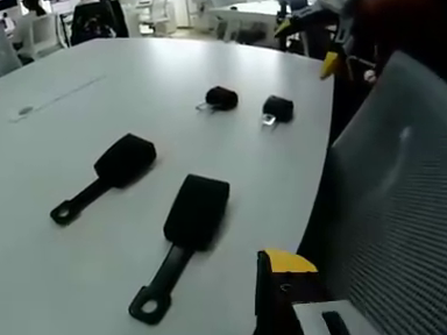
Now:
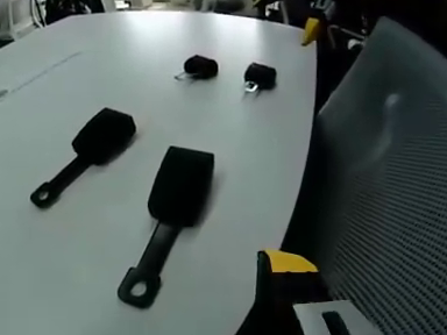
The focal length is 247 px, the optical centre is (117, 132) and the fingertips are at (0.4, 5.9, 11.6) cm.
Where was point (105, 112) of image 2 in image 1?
[128, 137]
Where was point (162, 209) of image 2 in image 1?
[177, 233]
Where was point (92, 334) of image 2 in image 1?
out of view
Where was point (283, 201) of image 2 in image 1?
[293, 228]
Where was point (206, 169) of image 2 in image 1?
[221, 197]
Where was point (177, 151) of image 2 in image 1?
[195, 179]
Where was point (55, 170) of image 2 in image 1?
[76, 190]
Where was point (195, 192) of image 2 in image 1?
[210, 219]
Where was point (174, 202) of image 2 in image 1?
[188, 227]
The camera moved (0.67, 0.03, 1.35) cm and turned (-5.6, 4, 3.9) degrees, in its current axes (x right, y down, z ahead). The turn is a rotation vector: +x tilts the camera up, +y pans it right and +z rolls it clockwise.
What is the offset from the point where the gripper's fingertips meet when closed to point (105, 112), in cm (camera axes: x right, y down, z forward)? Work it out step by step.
Match in image 1: (128, 137)
Lens distortion: small
With the camera's turn undone = (128, 137) rotated by (5.6, -4, -3.9) degrees = (110, 113)
Parallax in x = 110 - 105 = 5 px, too small to triangulate
Depth: about 32.5 cm
Right of the camera = (x - centre x) * depth / focal length = (105 - 117) * 32.5 / 247 = -1.6 cm
Down from the camera = (y - centre y) * depth / focal length = (112 - 132) * 32.5 / 247 = -2.6 cm
From the fingertips = (right, down, depth) - fingertips = (-1.6, -2.6, 32.5) - (0.4, 5.9, 11.6) = (-2.0, -8.5, 20.9) cm
Would closing now pinch that exact spot? no
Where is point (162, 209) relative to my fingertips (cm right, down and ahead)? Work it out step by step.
Match in image 1: (177, 233)
Lens distortion: too large to triangulate
Depth: about 20.9 cm
Right of the camera: about 4.0 cm
Down from the camera: about 6.9 cm
From the fingertips = (right, down, depth) - fingertips = (4.0, 6.9, 20.9) - (0.4, 5.9, 11.6) = (3.6, 1.0, 9.3) cm
Would closing now pinch that exact spot? no
